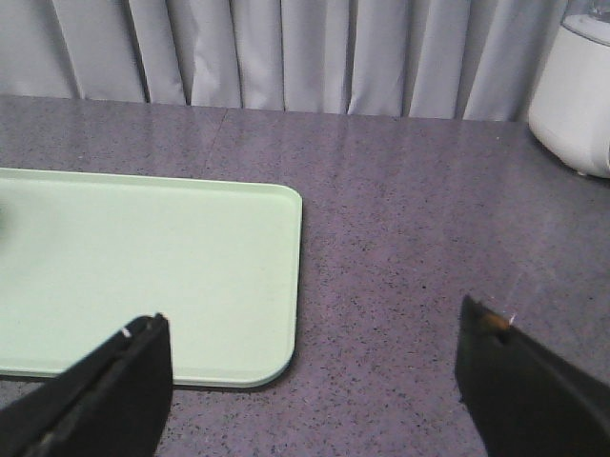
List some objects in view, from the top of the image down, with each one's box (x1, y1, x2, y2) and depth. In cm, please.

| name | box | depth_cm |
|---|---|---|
| gray curtain | [0, 0, 566, 120] | 69.9 |
| light green tray | [0, 169, 302, 387] | 42.7 |

